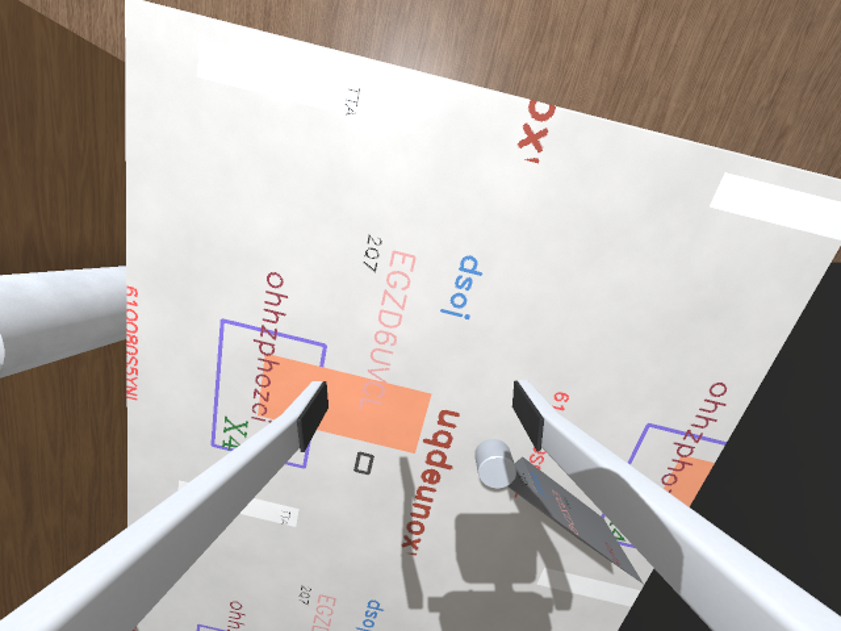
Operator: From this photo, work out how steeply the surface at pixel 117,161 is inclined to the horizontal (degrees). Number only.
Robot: 90
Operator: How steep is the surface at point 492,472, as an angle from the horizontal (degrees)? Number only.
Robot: 0
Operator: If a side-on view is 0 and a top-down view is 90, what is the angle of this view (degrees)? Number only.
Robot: 76
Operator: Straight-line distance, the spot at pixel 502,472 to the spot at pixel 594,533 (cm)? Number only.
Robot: 8.6
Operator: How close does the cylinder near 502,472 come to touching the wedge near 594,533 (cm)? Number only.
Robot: 0.6
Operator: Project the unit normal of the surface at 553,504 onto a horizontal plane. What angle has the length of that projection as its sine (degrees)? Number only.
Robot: 90
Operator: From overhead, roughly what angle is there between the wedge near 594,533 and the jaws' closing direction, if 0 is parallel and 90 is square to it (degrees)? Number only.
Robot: 39
